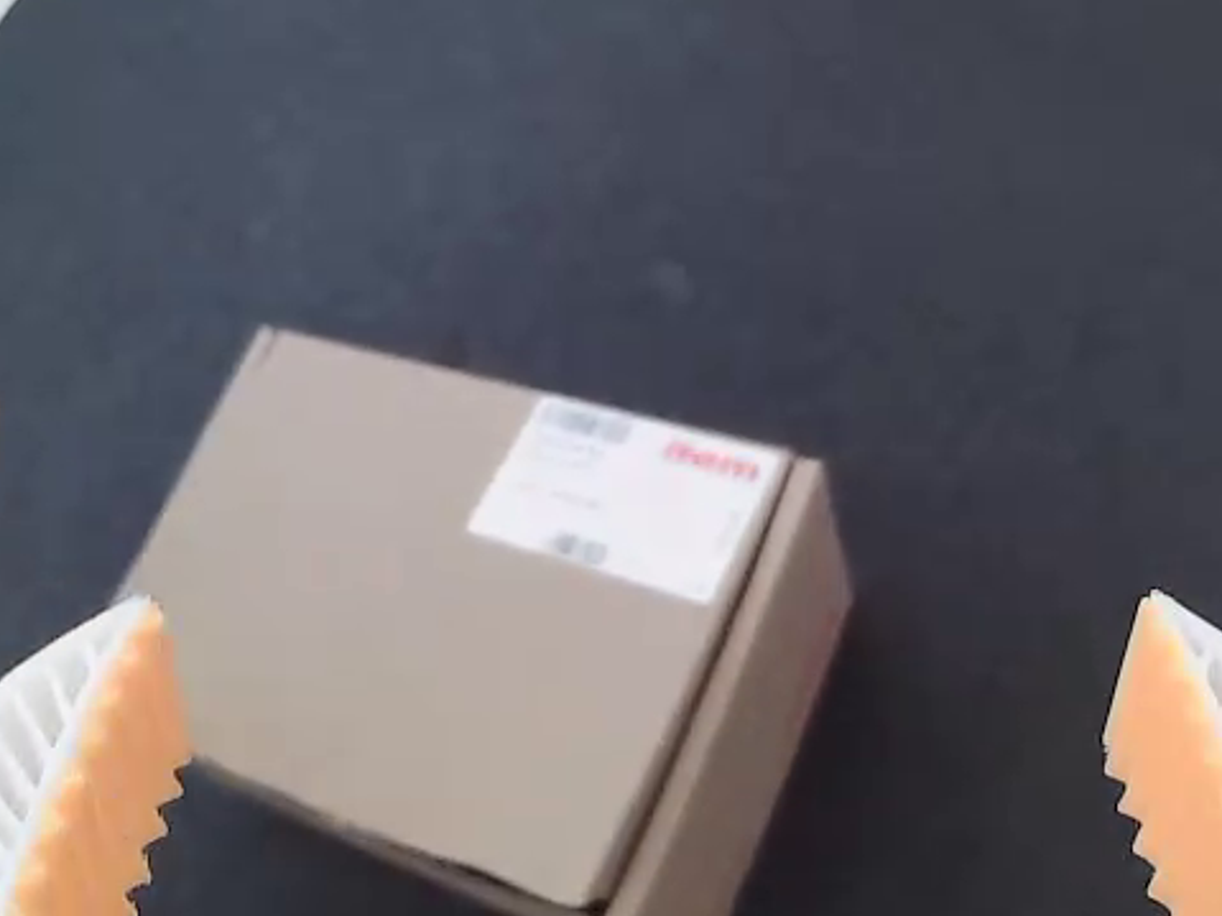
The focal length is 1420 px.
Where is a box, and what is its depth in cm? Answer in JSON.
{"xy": [437, 649], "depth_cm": 34.0}
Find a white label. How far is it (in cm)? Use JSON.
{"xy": [626, 496], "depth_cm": 35.2}
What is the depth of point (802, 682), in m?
0.389
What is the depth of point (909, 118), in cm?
51.5
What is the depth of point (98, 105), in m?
0.652
